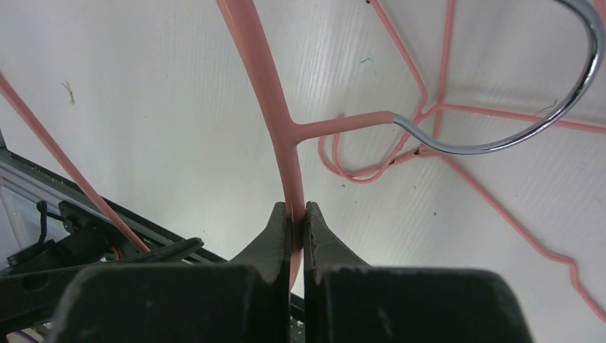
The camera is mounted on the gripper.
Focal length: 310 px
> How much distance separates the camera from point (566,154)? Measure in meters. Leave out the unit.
0.228
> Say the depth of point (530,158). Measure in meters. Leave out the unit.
0.238
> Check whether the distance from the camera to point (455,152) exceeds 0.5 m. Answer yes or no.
No.
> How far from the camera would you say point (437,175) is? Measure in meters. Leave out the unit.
0.272
